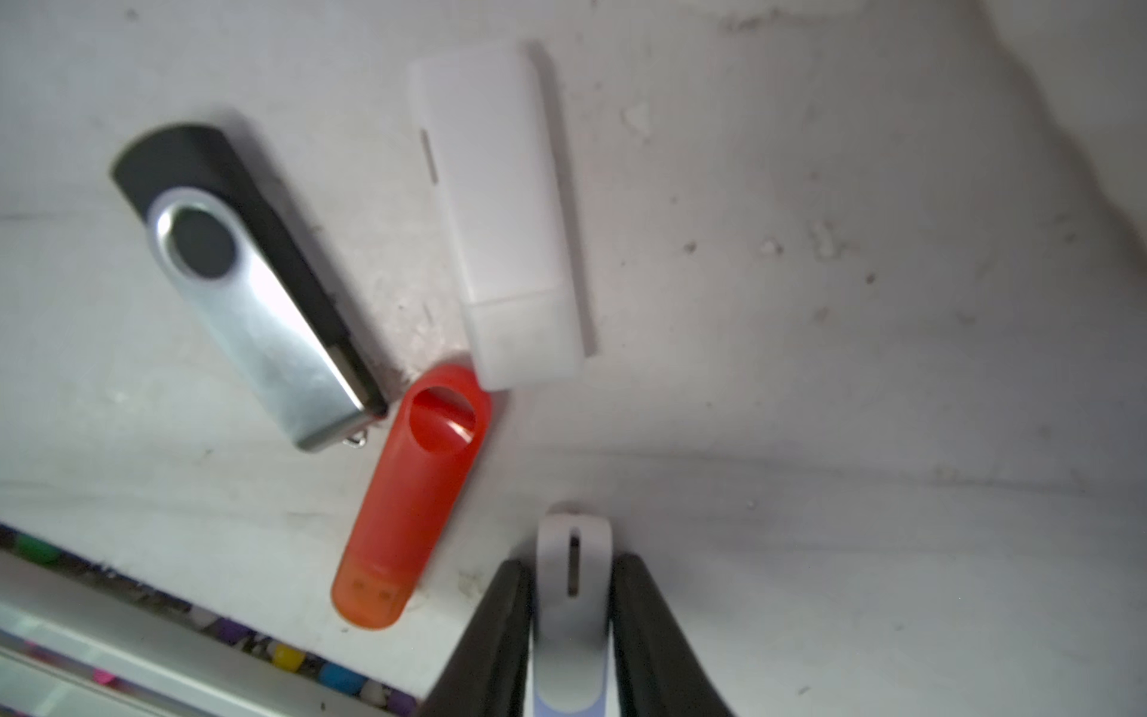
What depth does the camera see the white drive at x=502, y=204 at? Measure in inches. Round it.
3 in from the camera.
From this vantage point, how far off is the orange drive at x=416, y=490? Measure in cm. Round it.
Close to 8 cm.
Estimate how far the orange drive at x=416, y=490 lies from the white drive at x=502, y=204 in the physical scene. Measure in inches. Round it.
It's about 2 in.
